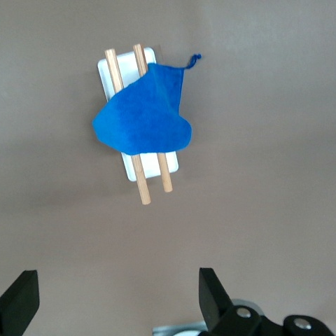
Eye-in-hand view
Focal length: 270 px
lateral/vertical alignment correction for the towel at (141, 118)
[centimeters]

right 1.6 / up 11.8

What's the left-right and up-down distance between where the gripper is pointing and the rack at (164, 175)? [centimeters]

right 5.6 / up 2.9

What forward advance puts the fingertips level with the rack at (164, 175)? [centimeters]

30.3

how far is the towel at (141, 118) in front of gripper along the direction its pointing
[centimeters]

24.6

